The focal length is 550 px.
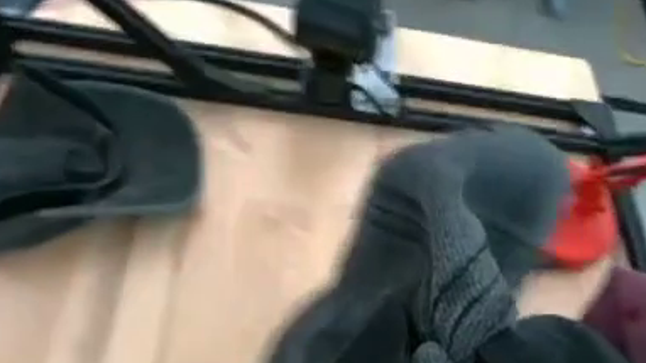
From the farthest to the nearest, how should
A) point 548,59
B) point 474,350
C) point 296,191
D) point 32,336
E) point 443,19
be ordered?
point 443,19
point 548,59
point 296,191
point 32,336
point 474,350

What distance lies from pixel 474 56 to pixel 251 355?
1.689 feet

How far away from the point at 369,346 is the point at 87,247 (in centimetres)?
51.6

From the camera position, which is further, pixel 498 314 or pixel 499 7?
pixel 499 7

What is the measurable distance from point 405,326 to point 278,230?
49.0 cm

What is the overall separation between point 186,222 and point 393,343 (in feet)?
1.670

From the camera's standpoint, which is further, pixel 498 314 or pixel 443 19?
pixel 443 19

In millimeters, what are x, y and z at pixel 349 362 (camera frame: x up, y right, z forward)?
(-25, 4, 74)

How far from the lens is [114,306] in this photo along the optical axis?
50.5 cm

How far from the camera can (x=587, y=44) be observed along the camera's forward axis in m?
2.189

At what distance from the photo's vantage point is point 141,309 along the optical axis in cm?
50.6

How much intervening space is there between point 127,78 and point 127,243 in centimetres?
21.0

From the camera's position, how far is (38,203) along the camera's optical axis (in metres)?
0.514

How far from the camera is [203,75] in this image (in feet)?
2.097

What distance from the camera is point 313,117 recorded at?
2.199 ft

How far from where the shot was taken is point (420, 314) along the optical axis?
0.299 feet

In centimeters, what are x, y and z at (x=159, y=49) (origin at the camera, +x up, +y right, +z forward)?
(13.9, -17.2, 61.1)

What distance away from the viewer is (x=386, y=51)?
71.5 centimetres

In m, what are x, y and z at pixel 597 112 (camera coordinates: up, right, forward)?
(0.093, 0.368, 0.707)

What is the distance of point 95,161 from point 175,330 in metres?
0.192

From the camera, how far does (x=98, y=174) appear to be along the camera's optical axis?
0.555m

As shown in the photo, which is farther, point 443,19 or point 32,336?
point 443,19

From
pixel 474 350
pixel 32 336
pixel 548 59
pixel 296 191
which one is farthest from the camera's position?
pixel 548 59
